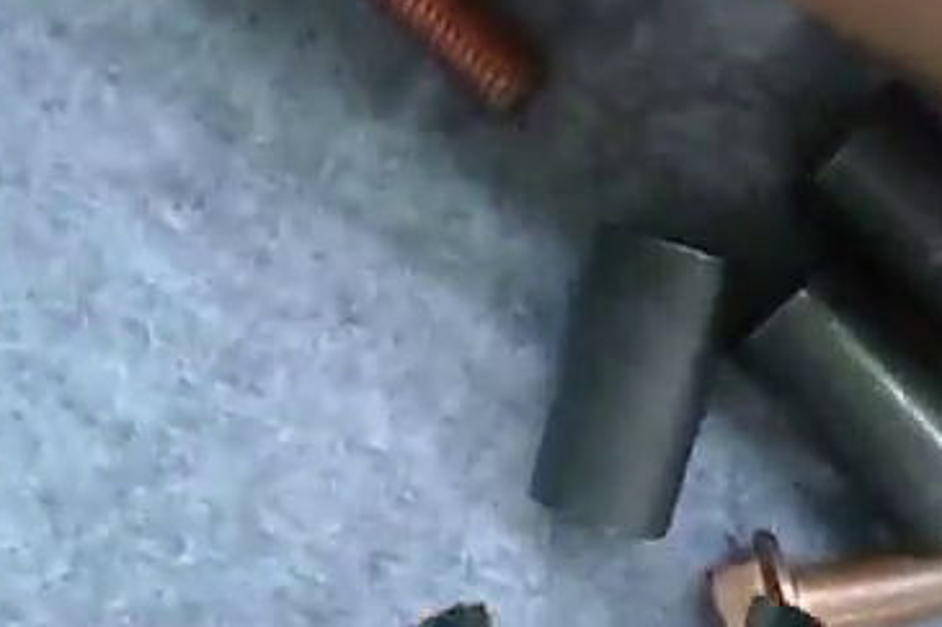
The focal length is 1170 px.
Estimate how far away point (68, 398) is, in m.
0.151
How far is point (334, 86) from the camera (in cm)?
14.6
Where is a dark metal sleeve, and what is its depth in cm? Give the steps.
Location: (643, 328)
Opposite edges: (597, 524), (667, 242)
Span in pixels = sqrt((667 - 597)^2 + (524 - 242)^2) = 291 px
True span: about 3.3 cm
Distance = focal length * true span / span in pixels = 1170 * 3.3 / 291 = 13.3 cm
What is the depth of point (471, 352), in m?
0.149
